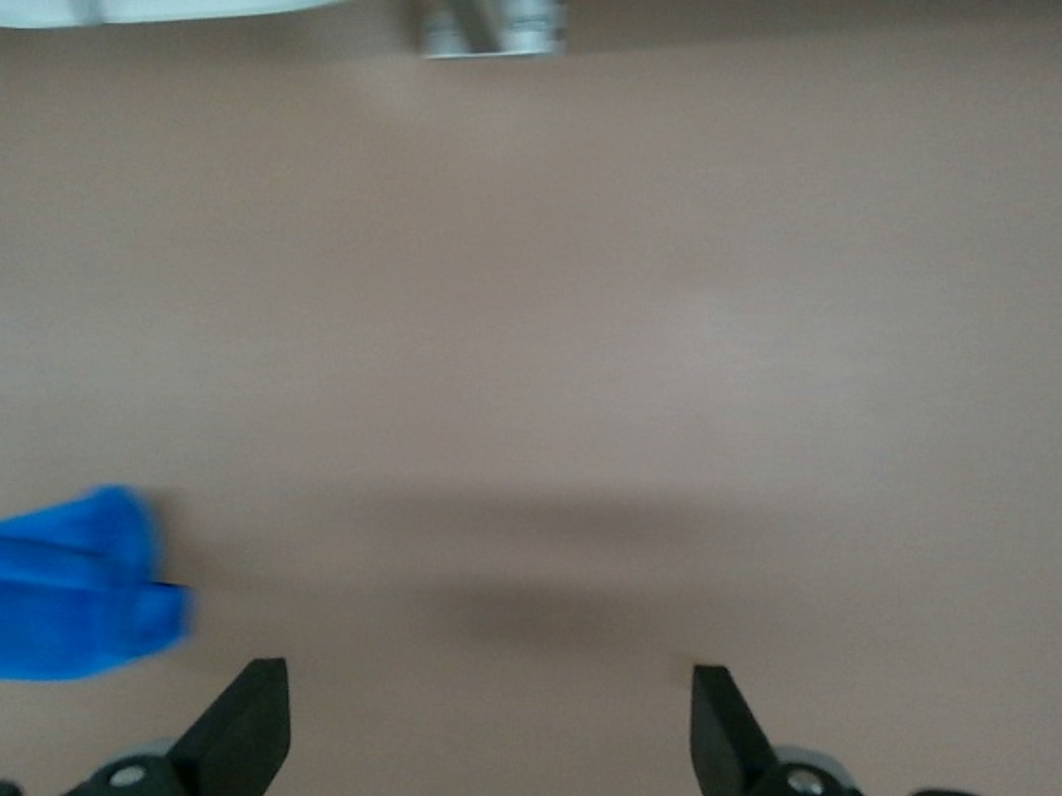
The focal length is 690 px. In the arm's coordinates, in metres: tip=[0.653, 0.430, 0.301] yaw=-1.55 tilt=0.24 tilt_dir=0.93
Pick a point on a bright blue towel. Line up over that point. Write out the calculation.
Bright blue towel: pixel (69, 602)
Going straight down, the gripper lands at: (607, 527)
Gap right in the image ≈ -0.363 m
Gap up in the image ≈ -0.046 m
Image right, in the arm's axes = (cos(yaw), sin(yaw)) = (cos(-1.55), sin(-1.55)) = (0.021, -1.000)
Image up, in the arm's axes = (-sin(yaw), cos(yaw)) = (1.000, 0.021)
Move = gap right × image right + gap up × image up = -0.363 × (0.021, -1.000) + (-0.046) × (1.000, 0.021) = (-0.054, 0.362) m
New position = tip + move = (0.653, 0.430) + (-0.054, 0.362) = (0.599, 0.792) m
Distance to move = √((-0.054)² + 0.362²) = 0.366 m
Lined up before the move (within 0.02 m)? 0.366 ≥ 0.02, so no
